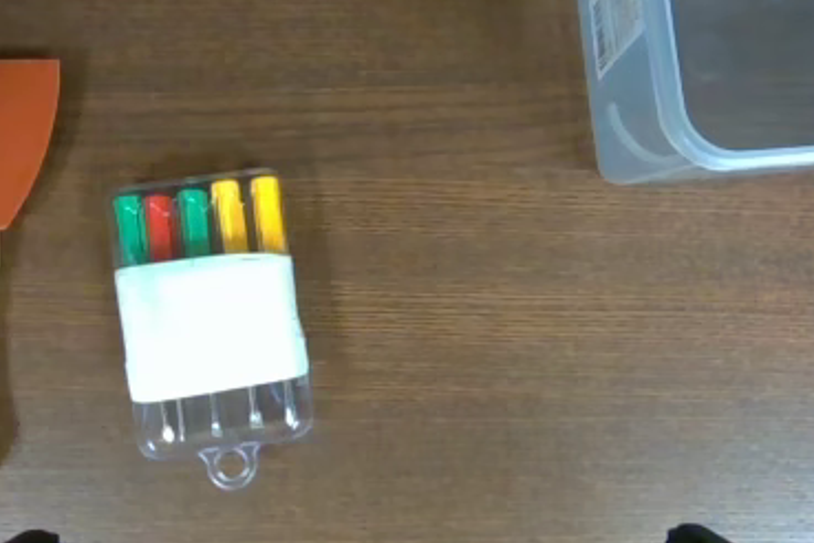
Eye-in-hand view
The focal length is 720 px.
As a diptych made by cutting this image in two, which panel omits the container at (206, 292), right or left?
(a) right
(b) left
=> a
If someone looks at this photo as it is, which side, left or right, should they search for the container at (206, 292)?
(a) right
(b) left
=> b
